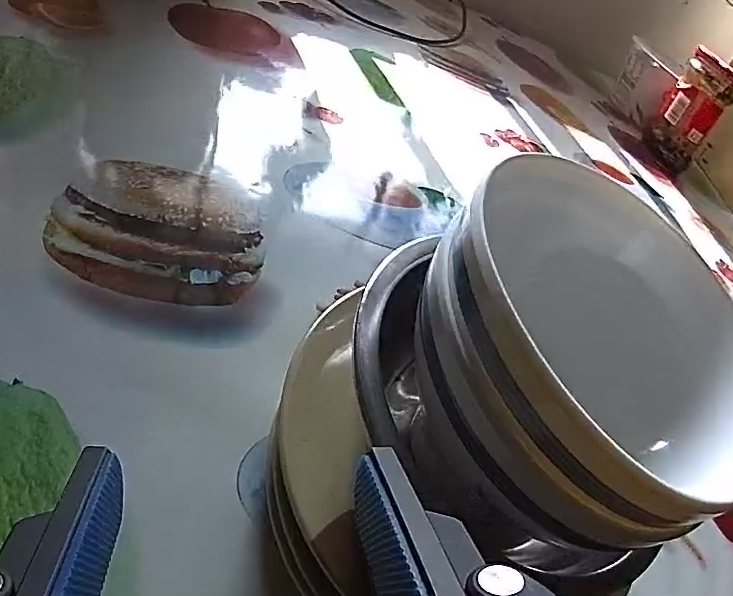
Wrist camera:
Pixel 622,328 lies at roughly one hundred seventy-two millimetres from the camera.
The estimated depth of pixel 166,172 from the camera is two hundred seventy-six millimetres.
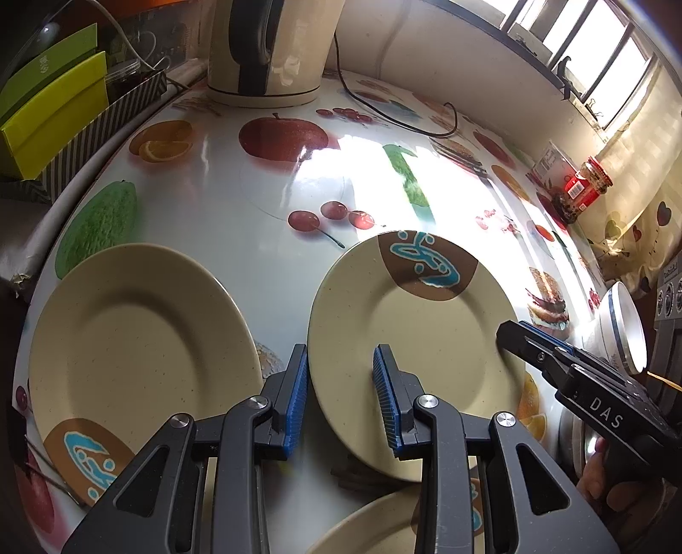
Pixel 347,371 lies at roughly one hundred seventeen millimetres from the camera.
The estimated depth of pixel 384,107 from the camera is three hundred three millimetres.
